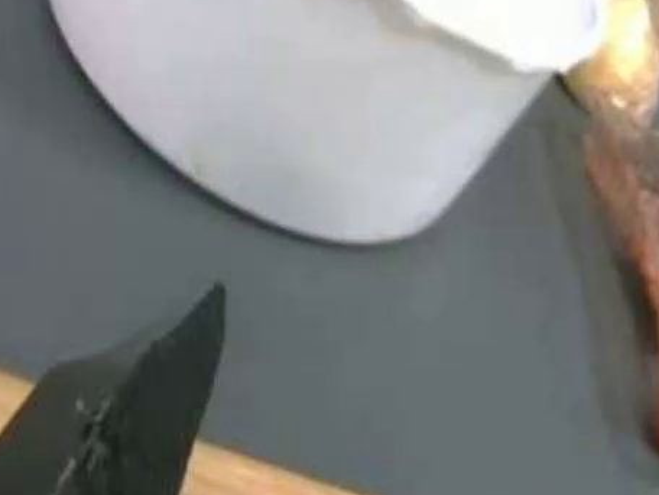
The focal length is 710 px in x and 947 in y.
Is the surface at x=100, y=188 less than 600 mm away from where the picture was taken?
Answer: Yep.
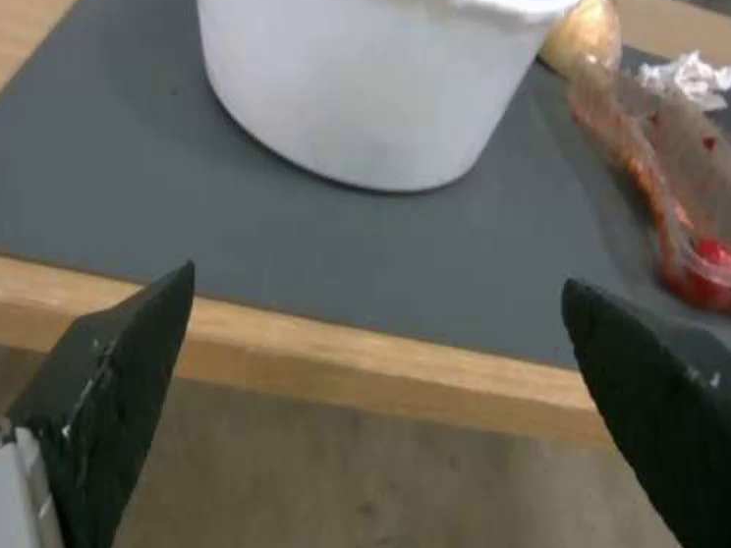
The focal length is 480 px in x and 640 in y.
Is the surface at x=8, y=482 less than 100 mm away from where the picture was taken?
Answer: Yep.
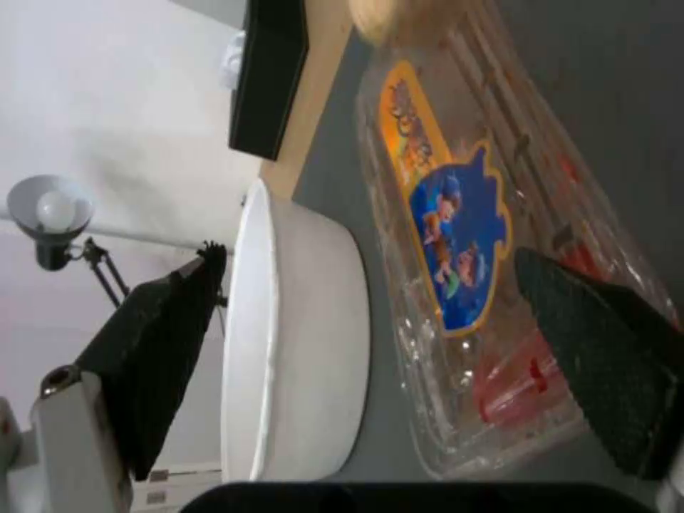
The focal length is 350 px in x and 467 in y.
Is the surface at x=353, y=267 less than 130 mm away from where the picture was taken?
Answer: Nope.
